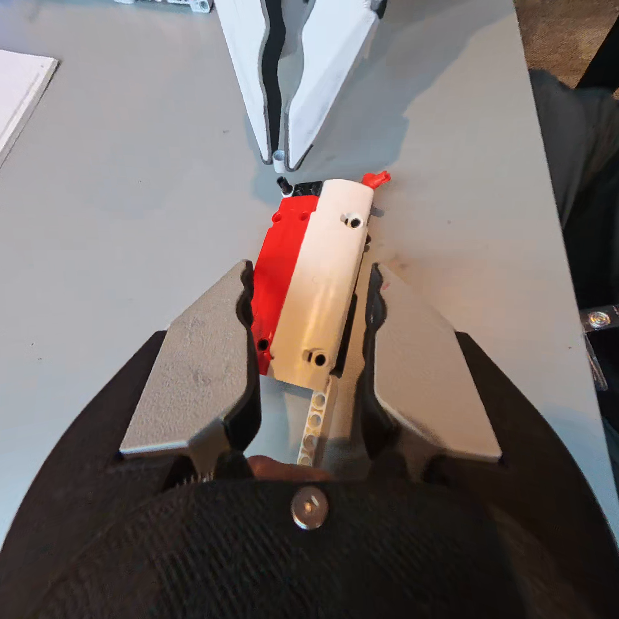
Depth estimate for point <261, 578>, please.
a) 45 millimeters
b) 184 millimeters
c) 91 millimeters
a

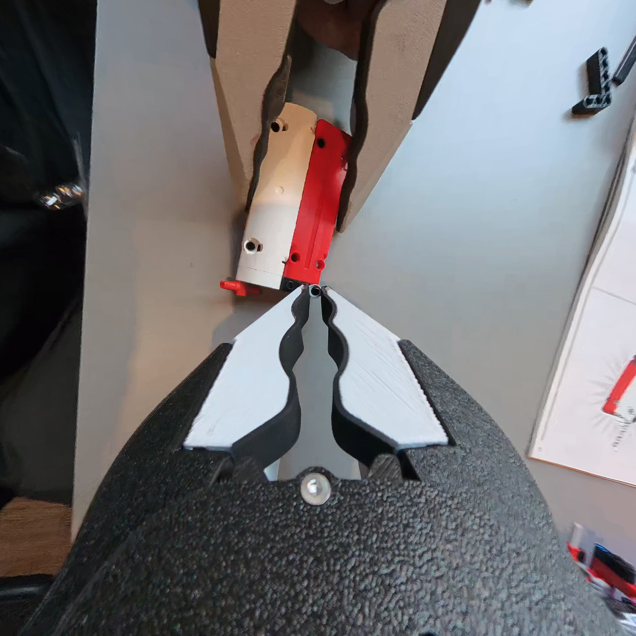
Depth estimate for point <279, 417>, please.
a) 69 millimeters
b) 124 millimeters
a

